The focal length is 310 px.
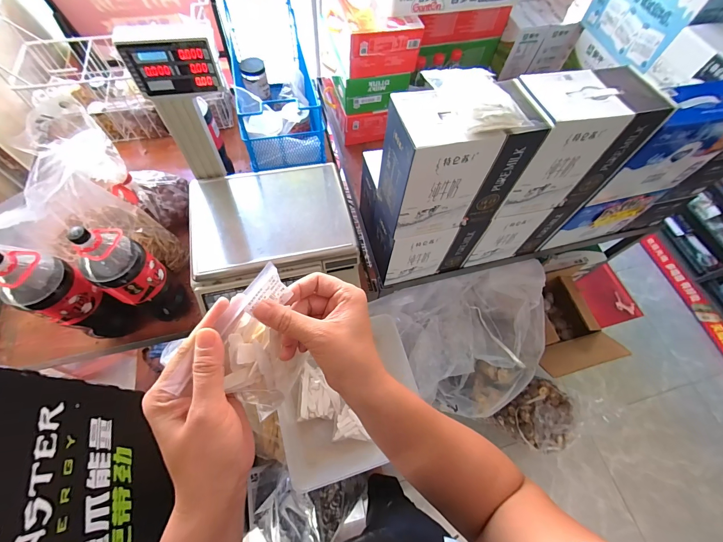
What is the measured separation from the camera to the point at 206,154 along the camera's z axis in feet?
2.29

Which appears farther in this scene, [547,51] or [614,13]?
[547,51]

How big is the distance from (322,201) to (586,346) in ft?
3.25

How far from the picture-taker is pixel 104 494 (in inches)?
17.36

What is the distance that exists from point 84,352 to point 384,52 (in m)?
1.01

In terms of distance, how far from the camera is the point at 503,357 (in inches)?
35.86

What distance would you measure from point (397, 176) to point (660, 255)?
1.98 metres

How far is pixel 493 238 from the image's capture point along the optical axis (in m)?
0.72

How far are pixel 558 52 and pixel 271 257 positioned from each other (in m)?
1.09

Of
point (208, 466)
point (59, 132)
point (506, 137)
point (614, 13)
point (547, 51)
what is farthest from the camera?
point (547, 51)

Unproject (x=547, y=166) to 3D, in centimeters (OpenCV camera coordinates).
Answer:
(31.5, -17.8, 53.3)

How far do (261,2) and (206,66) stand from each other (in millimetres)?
540

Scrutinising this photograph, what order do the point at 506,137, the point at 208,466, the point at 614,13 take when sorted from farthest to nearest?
the point at 614,13
the point at 506,137
the point at 208,466

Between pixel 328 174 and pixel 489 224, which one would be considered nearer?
pixel 489 224

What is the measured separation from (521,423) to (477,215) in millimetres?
814

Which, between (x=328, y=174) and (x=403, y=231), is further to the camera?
(x=328, y=174)

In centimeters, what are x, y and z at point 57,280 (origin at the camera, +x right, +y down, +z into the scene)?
(-51.9, 1.6, 53.4)

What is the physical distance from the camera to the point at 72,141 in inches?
21.56

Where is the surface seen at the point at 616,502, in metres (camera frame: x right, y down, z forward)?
(0.973, 0.884, 1.195)

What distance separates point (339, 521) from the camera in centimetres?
77.1

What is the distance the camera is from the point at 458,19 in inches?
35.31

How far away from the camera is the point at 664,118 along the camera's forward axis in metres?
0.50

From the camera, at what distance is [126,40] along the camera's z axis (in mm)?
508
